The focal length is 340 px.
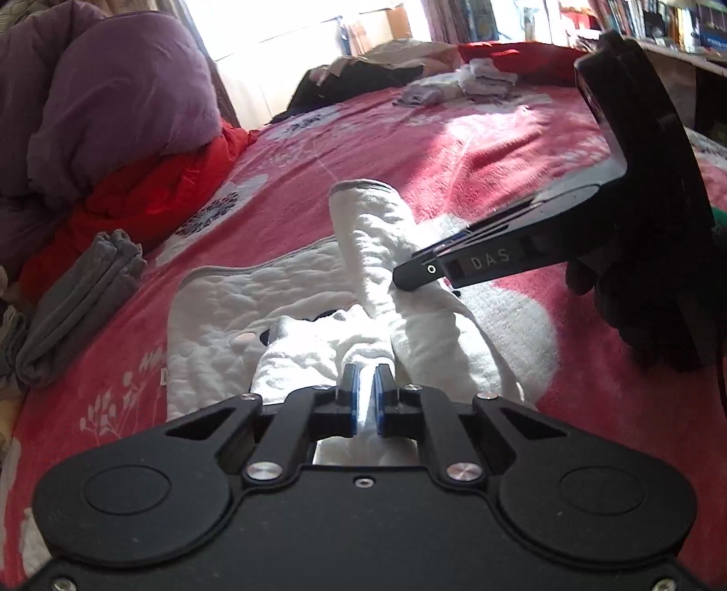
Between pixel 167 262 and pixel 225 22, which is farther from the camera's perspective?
pixel 225 22

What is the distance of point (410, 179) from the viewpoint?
36.7 cm

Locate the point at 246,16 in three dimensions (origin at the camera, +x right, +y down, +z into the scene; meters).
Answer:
(-1.153, -2.680, 2.300)

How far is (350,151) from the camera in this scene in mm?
493

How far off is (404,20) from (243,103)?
179.7cm

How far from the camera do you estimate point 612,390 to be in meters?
0.151

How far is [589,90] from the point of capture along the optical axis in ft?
0.307

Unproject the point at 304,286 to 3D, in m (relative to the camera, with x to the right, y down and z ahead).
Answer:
(-0.048, -0.006, 0.267)

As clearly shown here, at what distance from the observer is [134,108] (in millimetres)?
393

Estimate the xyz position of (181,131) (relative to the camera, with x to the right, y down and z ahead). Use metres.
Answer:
(-0.333, -0.295, 0.498)

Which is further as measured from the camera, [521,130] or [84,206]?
[84,206]

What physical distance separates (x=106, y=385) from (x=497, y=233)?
36.6cm

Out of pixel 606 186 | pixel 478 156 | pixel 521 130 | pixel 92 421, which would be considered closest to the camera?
pixel 606 186

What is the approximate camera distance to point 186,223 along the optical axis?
0.507 meters

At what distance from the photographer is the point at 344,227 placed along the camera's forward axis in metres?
0.259

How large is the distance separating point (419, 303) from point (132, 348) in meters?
0.295

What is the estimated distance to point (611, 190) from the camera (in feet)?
0.345

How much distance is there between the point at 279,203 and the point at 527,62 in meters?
0.656

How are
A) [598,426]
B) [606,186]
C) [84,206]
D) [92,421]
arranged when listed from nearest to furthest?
[606,186] → [598,426] → [92,421] → [84,206]

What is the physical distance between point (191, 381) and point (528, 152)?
16.61 inches

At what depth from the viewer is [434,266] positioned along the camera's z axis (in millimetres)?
184

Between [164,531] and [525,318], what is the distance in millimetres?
219

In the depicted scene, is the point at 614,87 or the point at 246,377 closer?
the point at 614,87
